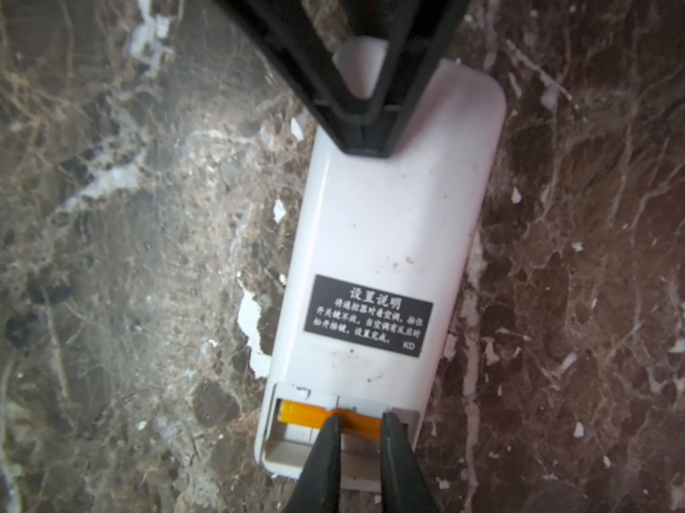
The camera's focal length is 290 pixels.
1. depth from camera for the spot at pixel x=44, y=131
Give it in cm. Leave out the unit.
9.8
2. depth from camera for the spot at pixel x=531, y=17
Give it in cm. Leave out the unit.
9.8
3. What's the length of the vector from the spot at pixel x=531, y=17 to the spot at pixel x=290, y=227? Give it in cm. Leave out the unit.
10.7
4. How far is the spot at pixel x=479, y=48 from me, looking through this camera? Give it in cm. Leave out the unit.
9.8
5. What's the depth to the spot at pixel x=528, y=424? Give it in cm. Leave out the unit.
11.0
